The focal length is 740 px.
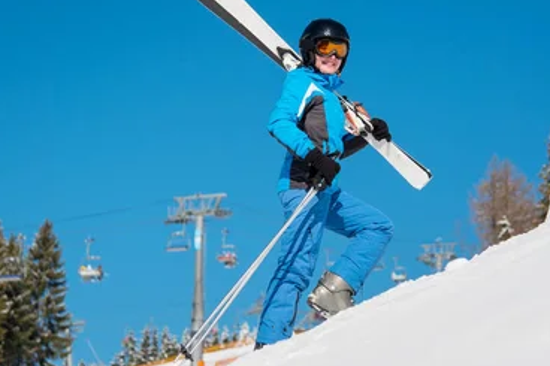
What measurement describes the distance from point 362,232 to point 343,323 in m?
2.29

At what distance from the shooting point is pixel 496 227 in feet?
143

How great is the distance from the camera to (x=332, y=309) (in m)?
5.85

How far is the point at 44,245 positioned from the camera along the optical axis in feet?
183

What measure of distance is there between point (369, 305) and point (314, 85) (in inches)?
86.8

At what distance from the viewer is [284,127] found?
18.9ft

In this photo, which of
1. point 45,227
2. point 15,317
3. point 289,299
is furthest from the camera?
point 45,227

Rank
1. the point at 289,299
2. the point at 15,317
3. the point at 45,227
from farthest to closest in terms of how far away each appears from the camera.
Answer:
the point at 45,227 > the point at 15,317 > the point at 289,299

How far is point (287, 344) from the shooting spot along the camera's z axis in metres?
3.98

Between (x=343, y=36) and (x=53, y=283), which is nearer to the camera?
(x=343, y=36)

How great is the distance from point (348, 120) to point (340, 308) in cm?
180

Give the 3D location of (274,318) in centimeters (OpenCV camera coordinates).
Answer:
(0, 102, 569)

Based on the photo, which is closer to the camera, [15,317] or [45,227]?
[15,317]

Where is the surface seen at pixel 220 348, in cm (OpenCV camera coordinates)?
(-422, 1287, 5887)

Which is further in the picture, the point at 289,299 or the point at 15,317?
the point at 15,317

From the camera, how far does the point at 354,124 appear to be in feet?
22.1

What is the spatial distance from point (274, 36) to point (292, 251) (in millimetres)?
2537

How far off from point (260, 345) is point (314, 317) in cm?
66

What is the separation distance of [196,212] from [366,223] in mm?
33358

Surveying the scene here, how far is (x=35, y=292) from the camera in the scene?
54.4 metres

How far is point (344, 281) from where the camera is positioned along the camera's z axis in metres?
5.97

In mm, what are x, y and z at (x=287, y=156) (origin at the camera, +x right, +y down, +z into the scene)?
(105, -221, 6083)

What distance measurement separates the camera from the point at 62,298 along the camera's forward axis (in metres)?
56.5
